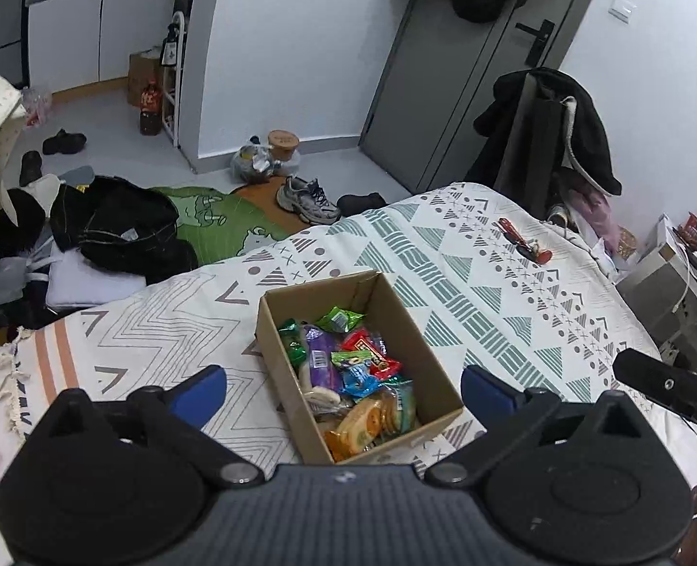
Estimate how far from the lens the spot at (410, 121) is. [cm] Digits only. 160.5
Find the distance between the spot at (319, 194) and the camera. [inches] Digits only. 51.3
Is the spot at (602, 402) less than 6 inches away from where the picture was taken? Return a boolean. true
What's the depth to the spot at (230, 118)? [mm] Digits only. 1287
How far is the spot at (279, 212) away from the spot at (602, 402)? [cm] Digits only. 132.1
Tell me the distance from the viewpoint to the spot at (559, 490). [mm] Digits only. 49
